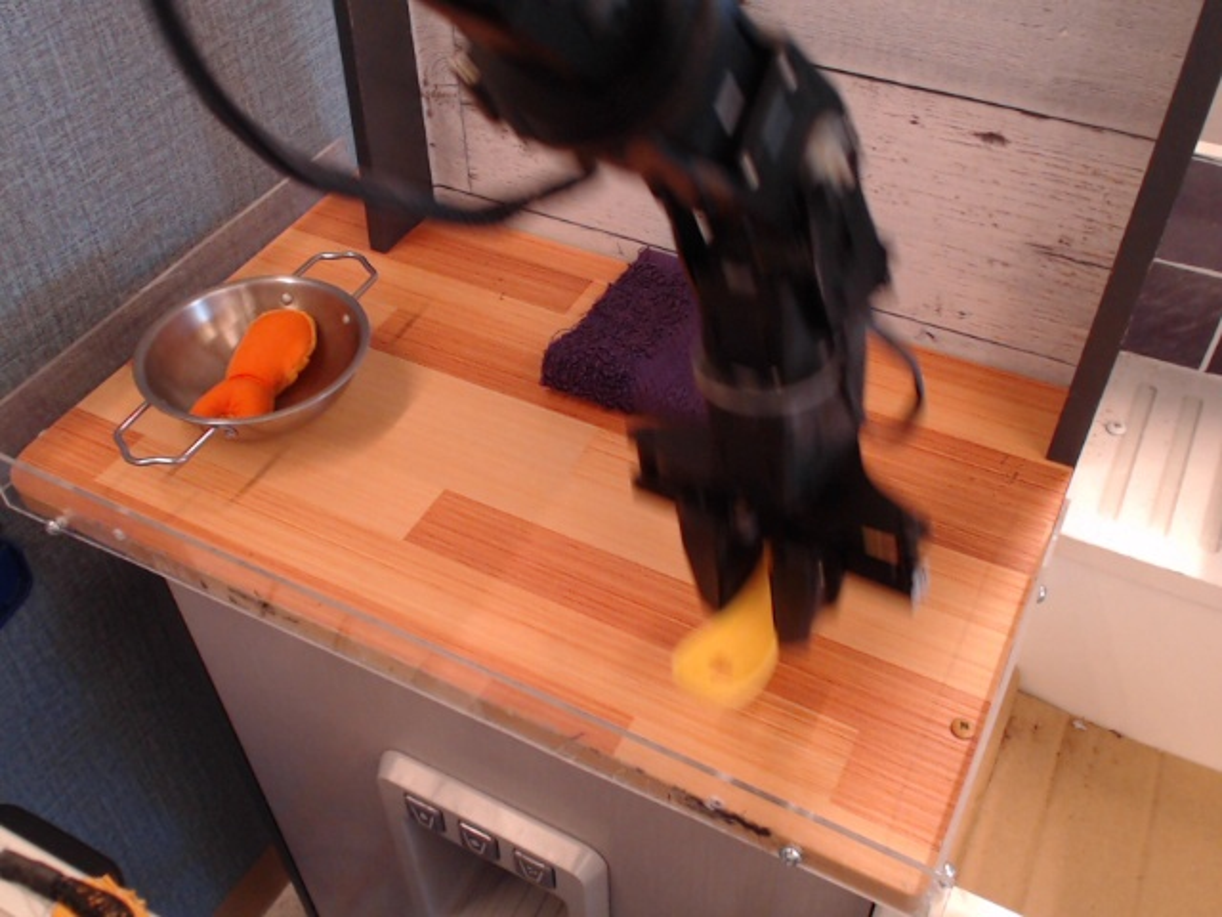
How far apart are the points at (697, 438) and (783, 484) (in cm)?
4.3
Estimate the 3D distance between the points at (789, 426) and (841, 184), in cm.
7.2
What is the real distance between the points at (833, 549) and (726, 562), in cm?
4.6
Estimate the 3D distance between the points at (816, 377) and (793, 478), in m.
0.035
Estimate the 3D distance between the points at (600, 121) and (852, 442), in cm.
17.7
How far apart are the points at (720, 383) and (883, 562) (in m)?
0.078
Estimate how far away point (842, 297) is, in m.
0.299
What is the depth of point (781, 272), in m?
0.294
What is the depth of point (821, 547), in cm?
34.8
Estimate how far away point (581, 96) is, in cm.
20.7
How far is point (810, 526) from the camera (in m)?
0.351
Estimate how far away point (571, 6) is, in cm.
18.7
